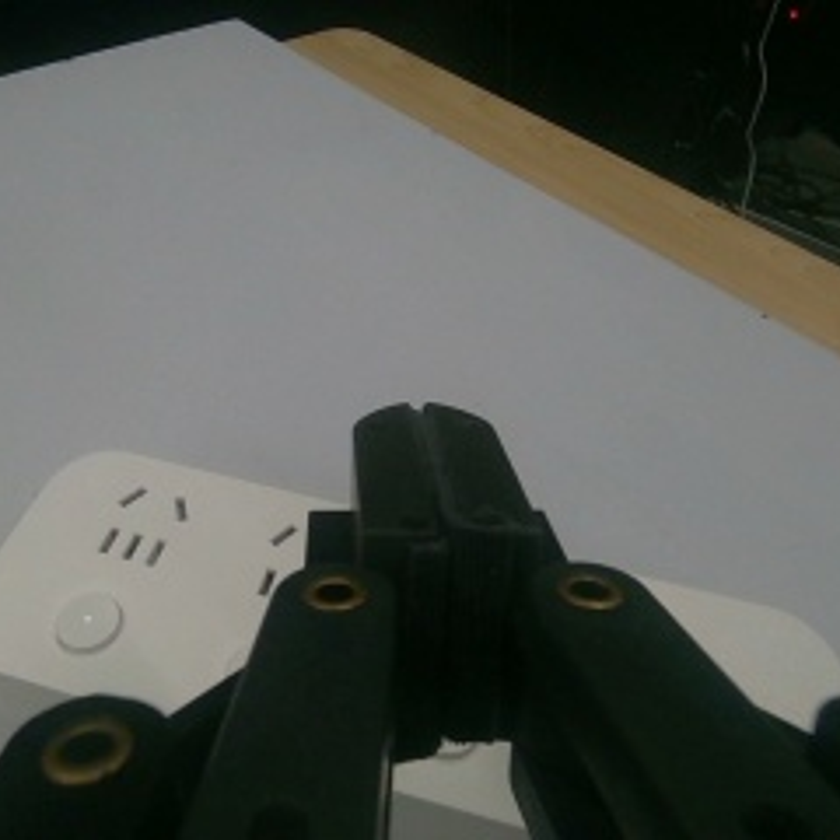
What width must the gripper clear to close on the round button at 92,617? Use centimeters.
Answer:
About 1.5 cm.
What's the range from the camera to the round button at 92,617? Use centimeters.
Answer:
About 17.6 cm.
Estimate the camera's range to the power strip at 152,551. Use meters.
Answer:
About 0.191 m.
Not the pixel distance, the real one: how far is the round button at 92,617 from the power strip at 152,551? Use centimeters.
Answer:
About 2.2 cm.
